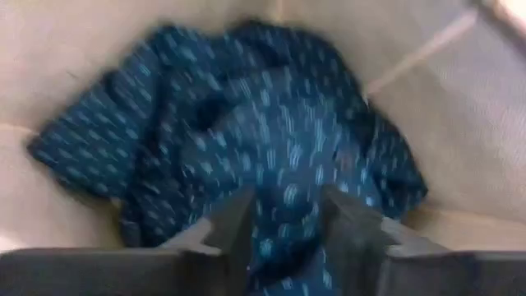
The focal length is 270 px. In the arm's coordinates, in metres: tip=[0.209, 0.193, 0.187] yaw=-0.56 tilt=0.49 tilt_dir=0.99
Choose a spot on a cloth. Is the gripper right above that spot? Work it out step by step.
Cloth: at (283, 193)
Where the gripper would land: (278, 192)
Offset right in the image ≈ 0.004 m
Offset up in the image ≈ -0.001 m
Image right, in the arm's axes = (cos(yaw), sin(yaw)) = (cos(-0.56), sin(-0.56)) = (0.847, -0.531)
Image up, in the arm's axes = (-sin(yaw), cos(yaw)) = (0.531, 0.847)
Move = offset right × image right + offset up × image up = 0.004 × (0.847, -0.531) + (-0.001) × (0.531, 0.847) = (0.003, -0.003) m
Target = tip + move = (0.209, 0.193) + (0.003, -0.003) = (0.212, 0.190) m
Length of the move = √(0.003² + (-0.003)²) = 0.004 m
Lined up (within 0.02 m)? 0.004 < 0.02, so yes
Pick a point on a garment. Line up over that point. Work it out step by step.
Garment: at (288, 222)
Where the gripper would land: (278, 192)
Offset right in the image ≈ 0.008 m
Offset up in the image ≈ -0.022 m
Image right, in the arm's axes = (cos(yaw), sin(yaw)) = (cos(-0.56), sin(-0.56)) = (0.847, -0.531)
Image up, in the arm's axes = (-sin(yaw), cos(yaw)) = (0.531, 0.847)
Move = offset right × image right + offset up × image up = 0.008 × (0.847, -0.531) + (-0.022) × (0.531, 0.847) = (-0.005, -0.023) m
Target = tip + move = (0.209, 0.193) + (-0.005, -0.023) = (0.204, 0.170) m
Length of the move = √((-0.005)² + (-0.023)²) = 0.024 m
Lined up already (within 0.02 m)? 0.024 ≥ 0.02, so no
